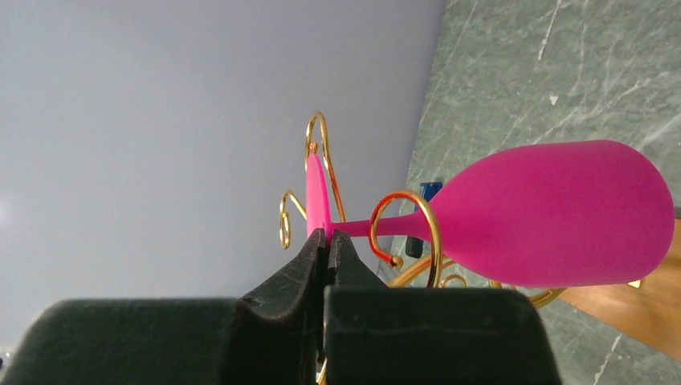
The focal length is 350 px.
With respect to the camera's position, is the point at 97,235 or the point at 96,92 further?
the point at 97,235

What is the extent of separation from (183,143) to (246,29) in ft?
0.800

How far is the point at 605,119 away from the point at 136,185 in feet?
2.468

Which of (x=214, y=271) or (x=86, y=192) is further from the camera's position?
(x=214, y=271)

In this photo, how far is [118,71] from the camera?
592mm

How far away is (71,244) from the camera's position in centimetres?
67.5

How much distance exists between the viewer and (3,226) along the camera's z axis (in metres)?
0.629

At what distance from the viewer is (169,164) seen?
0.671 m

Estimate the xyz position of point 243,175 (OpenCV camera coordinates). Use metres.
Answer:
(-0.213, -0.032, 0.719)

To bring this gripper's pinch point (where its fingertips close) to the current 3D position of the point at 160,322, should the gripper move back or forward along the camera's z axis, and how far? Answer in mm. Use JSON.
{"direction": "back", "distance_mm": 117}

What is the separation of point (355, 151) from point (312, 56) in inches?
8.45

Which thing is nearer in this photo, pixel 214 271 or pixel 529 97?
pixel 529 97

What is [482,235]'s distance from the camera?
16.8cm

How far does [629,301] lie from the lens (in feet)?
1.089

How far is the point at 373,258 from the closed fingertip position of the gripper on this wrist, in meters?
0.772

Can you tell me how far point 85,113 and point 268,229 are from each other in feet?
1.313

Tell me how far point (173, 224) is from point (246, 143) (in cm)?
22.7

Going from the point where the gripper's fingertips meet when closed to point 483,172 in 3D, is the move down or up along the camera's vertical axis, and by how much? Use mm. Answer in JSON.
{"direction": "up", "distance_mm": 28}

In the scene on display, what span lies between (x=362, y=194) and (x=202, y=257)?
0.381m

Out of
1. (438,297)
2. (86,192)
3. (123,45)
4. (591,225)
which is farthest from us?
(86,192)

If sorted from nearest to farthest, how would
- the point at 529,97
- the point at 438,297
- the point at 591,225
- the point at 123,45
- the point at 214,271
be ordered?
the point at 438,297, the point at 591,225, the point at 529,97, the point at 123,45, the point at 214,271

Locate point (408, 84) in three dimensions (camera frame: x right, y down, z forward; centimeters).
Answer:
(13.2, -22.7, 74.4)

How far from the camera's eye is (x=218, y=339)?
3.1 cm

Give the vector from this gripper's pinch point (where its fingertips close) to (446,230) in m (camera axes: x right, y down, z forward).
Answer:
(0.056, 0.001, 0.025)

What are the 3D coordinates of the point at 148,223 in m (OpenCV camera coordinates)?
(-0.402, 0.066, 0.701)

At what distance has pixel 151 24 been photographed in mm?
581

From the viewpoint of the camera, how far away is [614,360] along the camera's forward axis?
361mm
